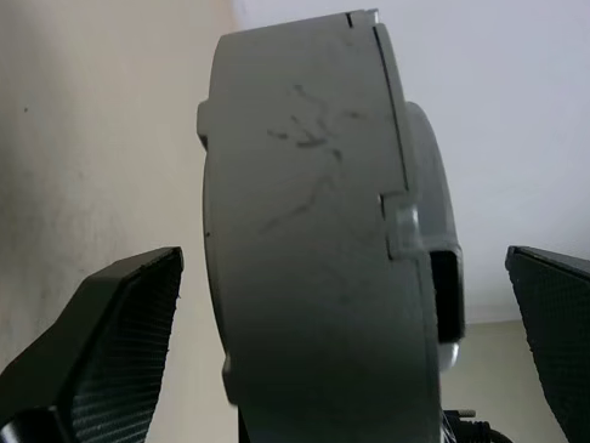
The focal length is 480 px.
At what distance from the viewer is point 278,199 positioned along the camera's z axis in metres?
0.078

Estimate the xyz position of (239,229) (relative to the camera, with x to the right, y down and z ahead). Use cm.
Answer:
(-0.9, 0.1, 7.6)

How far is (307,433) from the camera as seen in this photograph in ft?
0.253

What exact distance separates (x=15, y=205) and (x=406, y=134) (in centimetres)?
13.6

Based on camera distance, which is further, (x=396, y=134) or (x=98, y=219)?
(x=98, y=219)

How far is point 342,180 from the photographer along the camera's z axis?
7.4cm

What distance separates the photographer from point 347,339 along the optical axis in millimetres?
68

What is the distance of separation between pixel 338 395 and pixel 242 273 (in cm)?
2.4

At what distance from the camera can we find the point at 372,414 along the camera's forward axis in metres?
0.074

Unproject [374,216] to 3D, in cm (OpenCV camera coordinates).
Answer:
(1.2, -0.1, 7.2)

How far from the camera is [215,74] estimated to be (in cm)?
9.2

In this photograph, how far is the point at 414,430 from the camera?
0.075 m

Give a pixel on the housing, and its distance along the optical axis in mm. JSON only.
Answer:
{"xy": [306, 245], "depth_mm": 75}

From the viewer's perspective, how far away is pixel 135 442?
0.257 feet

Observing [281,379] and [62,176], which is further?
[62,176]

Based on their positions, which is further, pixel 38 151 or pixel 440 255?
pixel 38 151

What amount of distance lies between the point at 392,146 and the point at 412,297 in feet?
0.078
